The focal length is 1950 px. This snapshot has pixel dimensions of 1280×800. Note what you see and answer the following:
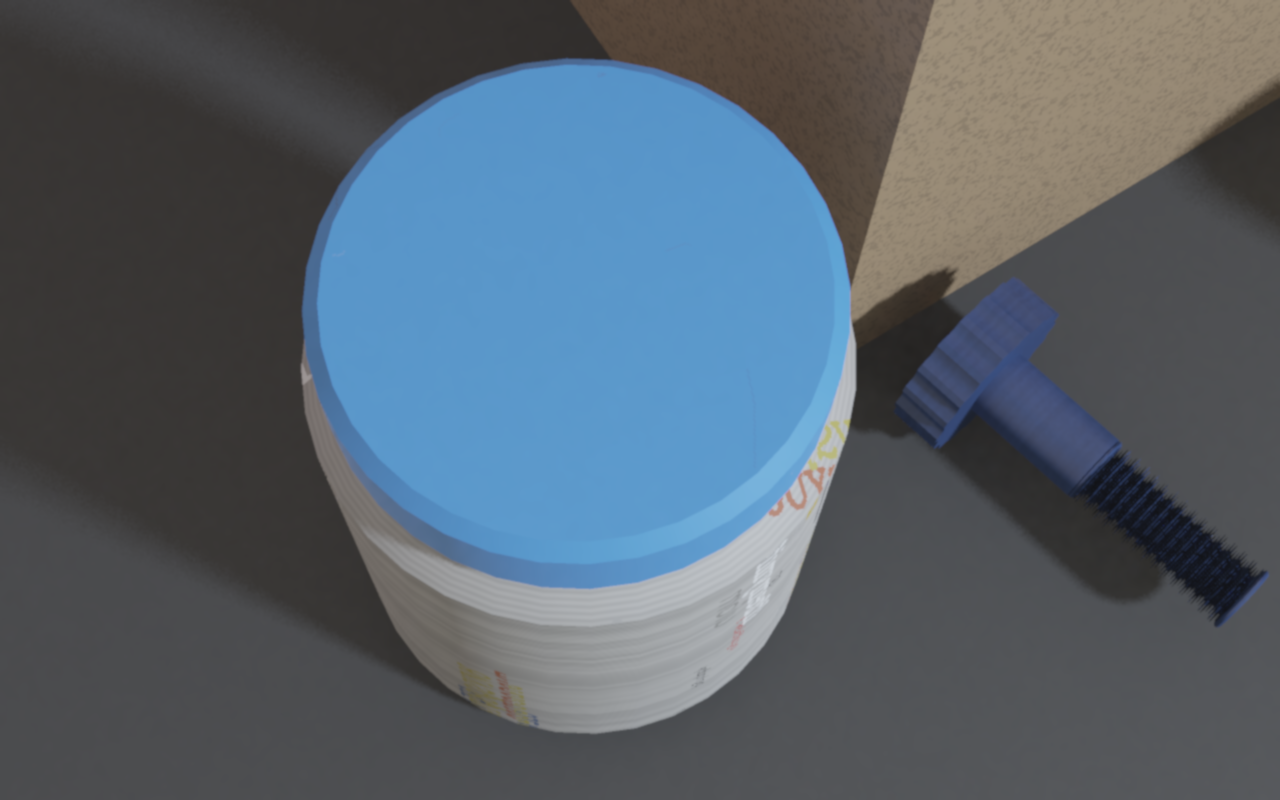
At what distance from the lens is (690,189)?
0.754 ft

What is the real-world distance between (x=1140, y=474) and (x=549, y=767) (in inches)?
4.01

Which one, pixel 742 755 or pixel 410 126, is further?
pixel 742 755

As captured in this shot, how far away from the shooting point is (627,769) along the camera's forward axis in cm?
30.1

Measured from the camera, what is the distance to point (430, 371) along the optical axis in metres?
0.221

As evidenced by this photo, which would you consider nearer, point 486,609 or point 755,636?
point 486,609

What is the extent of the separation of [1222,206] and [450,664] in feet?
0.514

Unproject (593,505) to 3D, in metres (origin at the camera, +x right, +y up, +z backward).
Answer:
(-0.005, -0.012, -0.216)

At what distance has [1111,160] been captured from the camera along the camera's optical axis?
12.43 inches

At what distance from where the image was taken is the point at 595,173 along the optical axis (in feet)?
0.756

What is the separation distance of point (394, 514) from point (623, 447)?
0.094 ft

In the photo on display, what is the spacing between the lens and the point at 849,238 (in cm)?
28.3

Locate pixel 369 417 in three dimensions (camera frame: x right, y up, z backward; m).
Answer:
(-0.030, -0.002, -0.219)

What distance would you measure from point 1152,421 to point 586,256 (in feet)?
0.436

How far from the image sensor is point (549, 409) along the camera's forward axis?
0.722 feet

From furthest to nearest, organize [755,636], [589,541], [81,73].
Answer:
[81,73]
[755,636]
[589,541]

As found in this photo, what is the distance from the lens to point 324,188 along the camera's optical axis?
13.16 inches

